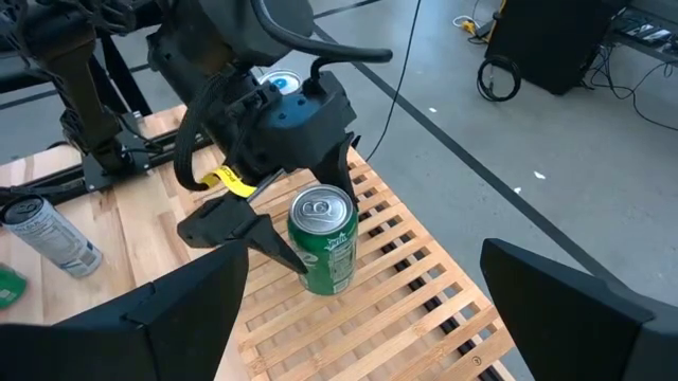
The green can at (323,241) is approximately 6 centimetres in width.
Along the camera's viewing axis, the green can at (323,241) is 29 centimetres out.
